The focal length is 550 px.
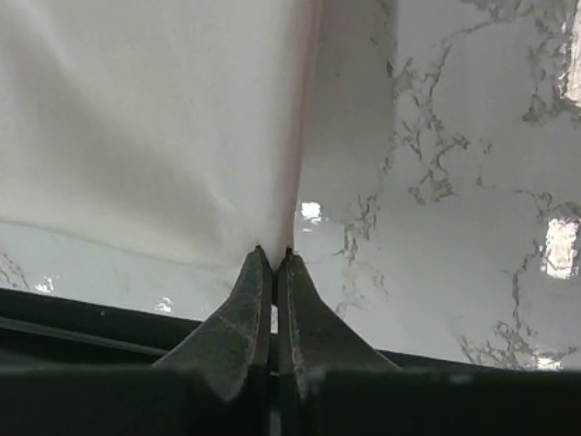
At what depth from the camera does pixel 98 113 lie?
0.552 feet

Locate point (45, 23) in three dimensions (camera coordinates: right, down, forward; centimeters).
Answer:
(-7.5, -6.0, 16.4)

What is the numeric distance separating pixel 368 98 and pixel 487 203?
0.04 meters

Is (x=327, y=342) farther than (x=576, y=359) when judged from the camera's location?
No

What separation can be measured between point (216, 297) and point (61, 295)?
0.251 feet

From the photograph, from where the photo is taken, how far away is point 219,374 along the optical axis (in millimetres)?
75

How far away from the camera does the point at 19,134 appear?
18.1cm

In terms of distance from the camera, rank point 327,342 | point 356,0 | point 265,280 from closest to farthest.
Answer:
point 327,342, point 265,280, point 356,0

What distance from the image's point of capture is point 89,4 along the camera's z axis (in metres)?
0.16

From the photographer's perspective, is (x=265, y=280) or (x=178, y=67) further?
(x=178, y=67)

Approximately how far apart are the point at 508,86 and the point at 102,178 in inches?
4.89

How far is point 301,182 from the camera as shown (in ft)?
0.57

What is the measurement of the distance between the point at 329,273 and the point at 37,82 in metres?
0.11

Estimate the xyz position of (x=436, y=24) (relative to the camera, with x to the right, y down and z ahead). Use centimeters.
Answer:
(3.8, -5.0, 14.1)

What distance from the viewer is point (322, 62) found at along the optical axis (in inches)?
6.10

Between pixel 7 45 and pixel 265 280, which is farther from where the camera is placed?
pixel 7 45

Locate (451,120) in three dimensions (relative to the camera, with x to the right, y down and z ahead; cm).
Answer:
(4.4, -2.7, 15.0)

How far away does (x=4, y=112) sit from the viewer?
180mm

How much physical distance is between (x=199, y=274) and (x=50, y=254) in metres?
0.07

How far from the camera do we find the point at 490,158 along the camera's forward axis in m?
0.15

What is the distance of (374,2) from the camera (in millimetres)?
144

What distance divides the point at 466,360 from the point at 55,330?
0.18 meters

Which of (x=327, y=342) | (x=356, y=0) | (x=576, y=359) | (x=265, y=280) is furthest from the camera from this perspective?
(x=576, y=359)
